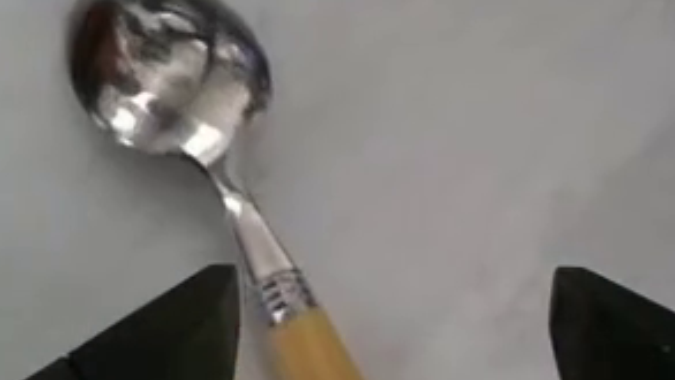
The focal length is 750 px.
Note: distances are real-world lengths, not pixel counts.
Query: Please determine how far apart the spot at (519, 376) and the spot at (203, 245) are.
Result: about 75mm
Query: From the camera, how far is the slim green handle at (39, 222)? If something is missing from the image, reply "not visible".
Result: not visible
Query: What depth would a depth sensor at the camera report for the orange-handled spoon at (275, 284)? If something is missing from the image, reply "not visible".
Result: about 154mm
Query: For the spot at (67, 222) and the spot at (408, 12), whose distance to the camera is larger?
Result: the spot at (408, 12)
